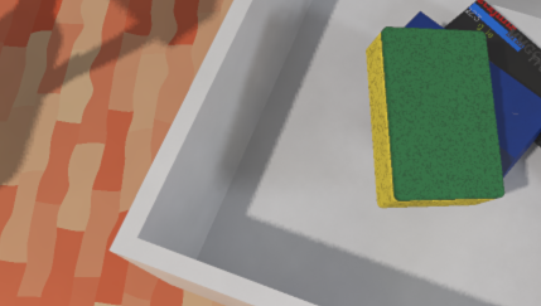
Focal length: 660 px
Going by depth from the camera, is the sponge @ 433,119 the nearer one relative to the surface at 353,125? yes
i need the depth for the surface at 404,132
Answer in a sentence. The distance from the camera to the surface at 404,132 is 14.7 inches.
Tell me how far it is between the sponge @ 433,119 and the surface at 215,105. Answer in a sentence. Between the sponge @ 433,119 and the surface at 215,105, the distance is 5.2 inches.
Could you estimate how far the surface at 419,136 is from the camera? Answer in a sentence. The distance between the lens and the surface at 419,136 is 14.7 inches.
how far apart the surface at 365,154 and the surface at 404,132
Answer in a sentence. The vector from the surface at 365,154 to the surface at 404,132 has a length of 4.4 inches.
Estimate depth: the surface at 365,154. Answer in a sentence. Relative to the camera, the surface at 365,154 sits at a depth of 19.0 inches.
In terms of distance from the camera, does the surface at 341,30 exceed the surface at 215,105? yes
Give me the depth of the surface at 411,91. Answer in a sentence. As far as I can tell, the surface at 411,91 is 14.9 inches from the camera.
